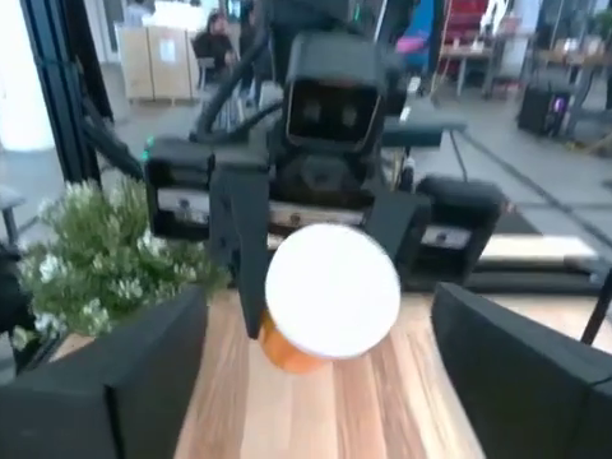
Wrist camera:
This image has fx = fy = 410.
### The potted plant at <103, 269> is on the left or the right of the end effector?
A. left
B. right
A

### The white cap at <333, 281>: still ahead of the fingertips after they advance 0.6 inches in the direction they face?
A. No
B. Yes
B

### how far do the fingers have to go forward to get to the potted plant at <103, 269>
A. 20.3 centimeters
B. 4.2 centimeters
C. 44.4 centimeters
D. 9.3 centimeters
A

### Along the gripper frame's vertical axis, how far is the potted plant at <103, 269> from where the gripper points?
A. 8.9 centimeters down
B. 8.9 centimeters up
A

